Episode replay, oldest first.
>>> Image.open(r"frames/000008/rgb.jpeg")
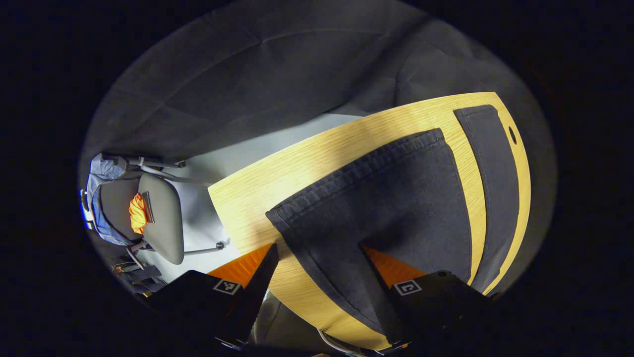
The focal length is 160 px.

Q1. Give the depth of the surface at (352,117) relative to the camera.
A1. 91.5 cm

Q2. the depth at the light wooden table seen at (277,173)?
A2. 14.8 cm

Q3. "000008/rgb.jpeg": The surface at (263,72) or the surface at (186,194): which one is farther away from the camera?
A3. the surface at (186,194)

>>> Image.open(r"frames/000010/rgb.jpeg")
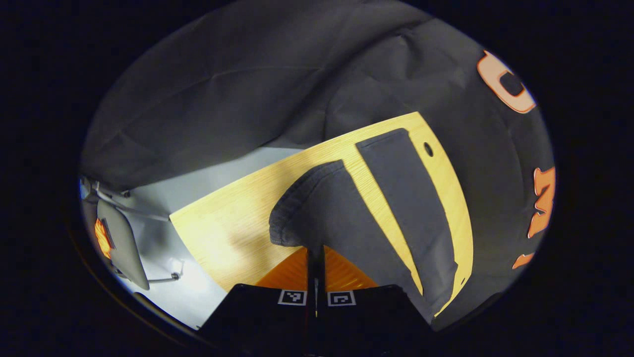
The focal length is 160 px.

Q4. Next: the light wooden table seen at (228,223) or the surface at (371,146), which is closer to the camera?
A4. the light wooden table seen at (228,223)

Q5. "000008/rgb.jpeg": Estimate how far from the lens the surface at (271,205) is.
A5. 14.7 cm

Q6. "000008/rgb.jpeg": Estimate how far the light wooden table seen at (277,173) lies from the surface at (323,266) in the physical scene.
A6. 11.4 cm

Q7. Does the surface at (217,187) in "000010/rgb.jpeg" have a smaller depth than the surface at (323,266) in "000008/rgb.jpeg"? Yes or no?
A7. no

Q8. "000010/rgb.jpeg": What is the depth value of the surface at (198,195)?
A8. 81.9 cm

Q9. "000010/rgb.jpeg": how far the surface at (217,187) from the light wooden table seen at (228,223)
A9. 86.3 cm

